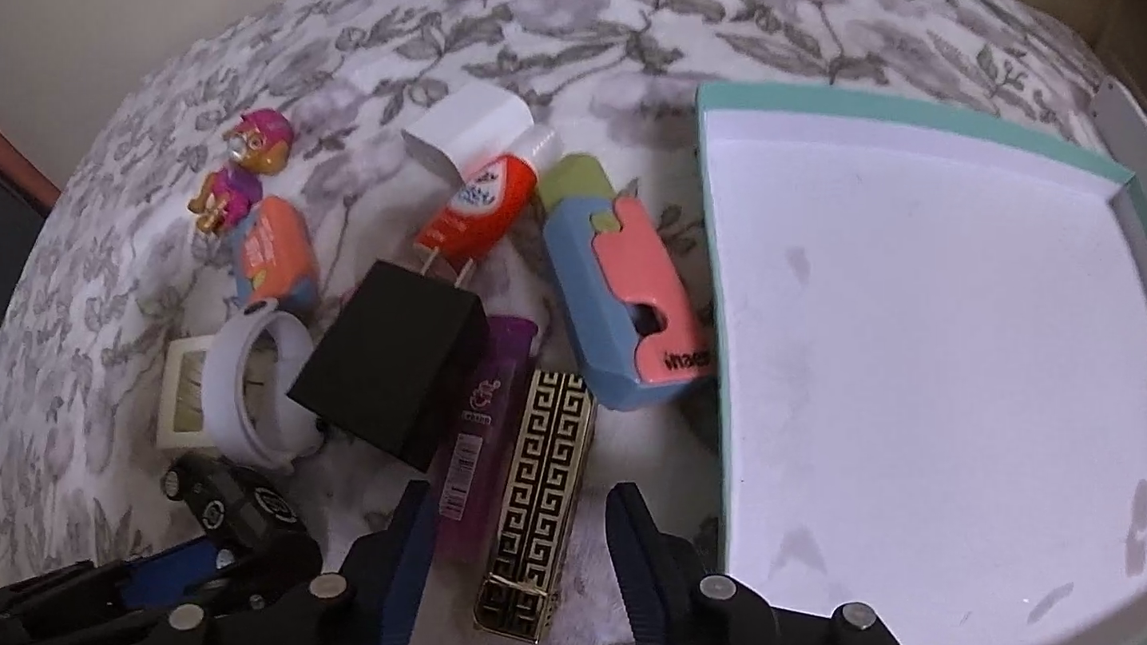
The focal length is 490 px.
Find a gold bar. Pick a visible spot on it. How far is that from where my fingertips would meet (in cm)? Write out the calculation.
Where the fingertips would meet: at (520, 499), depth ≈ 12.9 cm
Gold bar: at (545, 473), depth ≈ 13.5 cm
Ahead = object depth - fingertip depth = 13.5 - 12.9 = 0.6 cm
Right of the fingertips ≈ 0.7 cm
Down from the fingertips ≈ -0.6 cm
Total distance = √(ahead² + right² + down²) = √(0.6² + 0.7² + (-0.6)²) = 1.1 cm
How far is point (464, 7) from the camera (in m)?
0.265
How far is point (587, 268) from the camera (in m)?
0.139
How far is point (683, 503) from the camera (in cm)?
13.5
